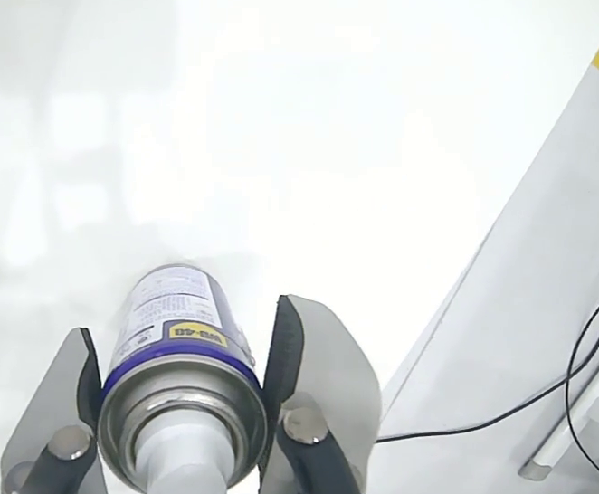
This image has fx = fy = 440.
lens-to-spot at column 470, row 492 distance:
109.4 cm
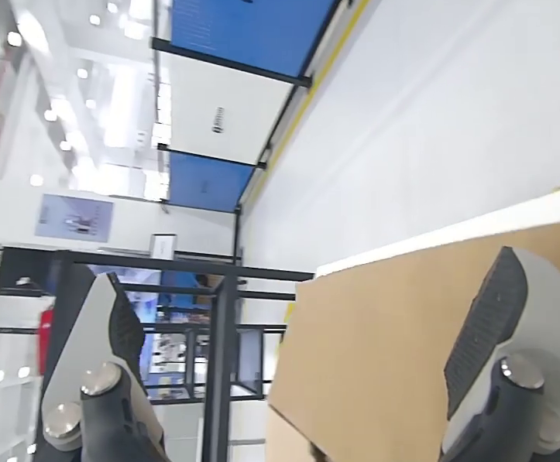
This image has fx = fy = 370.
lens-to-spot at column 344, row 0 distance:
240.5 cm
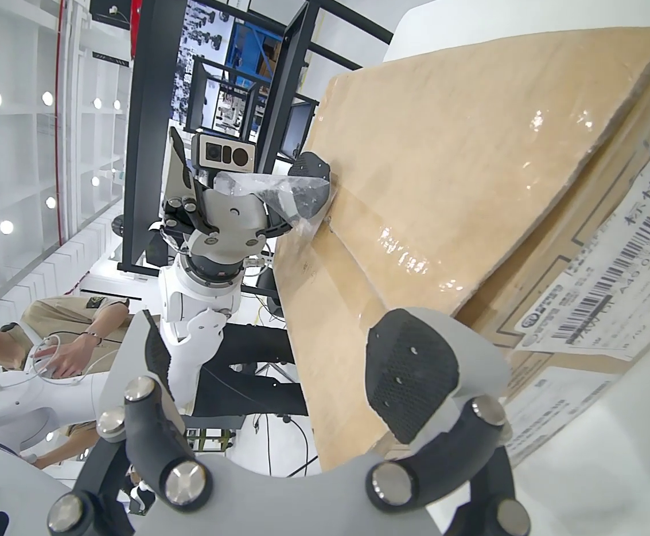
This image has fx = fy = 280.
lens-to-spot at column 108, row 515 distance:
5.4 cm
